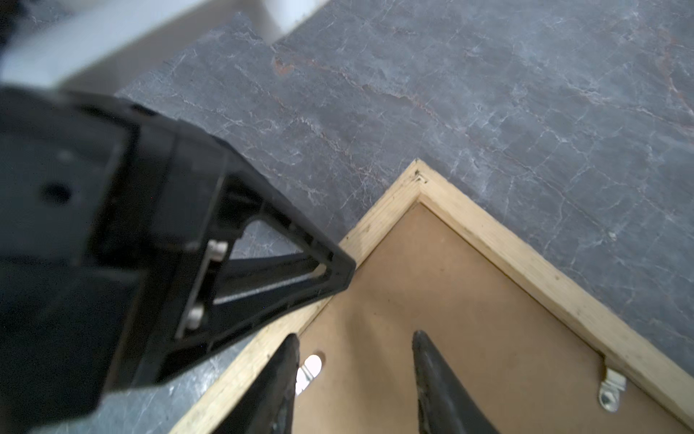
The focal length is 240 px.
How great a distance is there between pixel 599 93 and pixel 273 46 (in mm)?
243

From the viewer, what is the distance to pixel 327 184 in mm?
163

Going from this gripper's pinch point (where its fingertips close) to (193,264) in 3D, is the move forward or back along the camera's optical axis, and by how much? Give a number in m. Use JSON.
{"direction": "back", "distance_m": 0.029}

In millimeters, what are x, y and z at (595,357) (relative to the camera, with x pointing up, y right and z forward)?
(-66, 113, 115)

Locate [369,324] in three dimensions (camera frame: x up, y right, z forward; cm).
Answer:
(-5.7, 0.7, 12.8)

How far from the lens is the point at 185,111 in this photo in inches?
7.43

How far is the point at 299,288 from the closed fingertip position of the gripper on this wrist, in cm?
3.1

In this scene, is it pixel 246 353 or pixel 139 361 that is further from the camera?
pixel 246 353

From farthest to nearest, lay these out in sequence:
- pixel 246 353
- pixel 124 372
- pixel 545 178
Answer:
1. pixel 545 178
2. pixel 246 353
3. pixel 124 372

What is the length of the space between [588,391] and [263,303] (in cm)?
14.9

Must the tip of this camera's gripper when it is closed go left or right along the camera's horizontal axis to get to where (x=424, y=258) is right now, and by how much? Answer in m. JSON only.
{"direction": "right", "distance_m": 0.039}

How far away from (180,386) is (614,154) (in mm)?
288

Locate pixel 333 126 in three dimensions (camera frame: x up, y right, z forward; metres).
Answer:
(0.055, -0.016, 0.176)

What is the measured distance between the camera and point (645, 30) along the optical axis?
0.183 m

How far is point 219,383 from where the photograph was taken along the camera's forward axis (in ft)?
0.384

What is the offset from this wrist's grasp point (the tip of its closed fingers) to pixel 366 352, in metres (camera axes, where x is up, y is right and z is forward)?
(-0.018, 0.007, 0.030)

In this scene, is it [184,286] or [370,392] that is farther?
[370,392]

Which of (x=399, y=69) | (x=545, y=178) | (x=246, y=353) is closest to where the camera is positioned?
(x=246, y=353)

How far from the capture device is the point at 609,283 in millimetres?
134

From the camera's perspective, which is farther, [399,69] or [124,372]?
[399,69]

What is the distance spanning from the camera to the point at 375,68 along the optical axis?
18.9 centimetres

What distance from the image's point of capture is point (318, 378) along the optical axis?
12.4 centimetres

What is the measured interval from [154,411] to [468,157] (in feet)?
0.744

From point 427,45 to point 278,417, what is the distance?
9.02 inches

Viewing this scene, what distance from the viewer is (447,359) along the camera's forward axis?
0.396 feet

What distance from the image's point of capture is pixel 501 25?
0.193 m

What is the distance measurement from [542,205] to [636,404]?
93 millimetres
